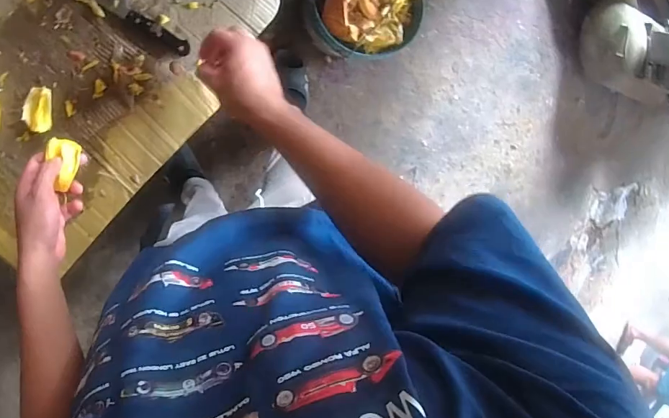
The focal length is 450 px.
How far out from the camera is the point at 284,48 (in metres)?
1.40

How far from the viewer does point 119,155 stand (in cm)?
59.3

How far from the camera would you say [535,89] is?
1.75 metres

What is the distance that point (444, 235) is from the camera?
37.2 centimetres

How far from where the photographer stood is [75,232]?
1.959 ft

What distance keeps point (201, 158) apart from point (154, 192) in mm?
222

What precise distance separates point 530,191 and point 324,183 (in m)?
1.68

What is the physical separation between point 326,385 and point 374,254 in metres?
0.25

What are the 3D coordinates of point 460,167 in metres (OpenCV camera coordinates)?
(0.506, -0.160, 1.712)

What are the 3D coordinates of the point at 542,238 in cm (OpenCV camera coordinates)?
(104.6, 15.2, 204.0)

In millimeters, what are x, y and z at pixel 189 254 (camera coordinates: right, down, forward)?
(-139, 45, 412)

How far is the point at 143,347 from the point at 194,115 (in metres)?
0.41

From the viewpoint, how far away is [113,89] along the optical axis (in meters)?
0.57

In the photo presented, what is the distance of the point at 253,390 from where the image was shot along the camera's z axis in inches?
9.51

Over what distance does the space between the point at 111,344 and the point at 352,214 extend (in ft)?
0.88

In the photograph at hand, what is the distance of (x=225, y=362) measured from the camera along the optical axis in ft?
0.91

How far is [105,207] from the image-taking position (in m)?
0.61

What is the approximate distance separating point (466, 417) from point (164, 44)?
599mm
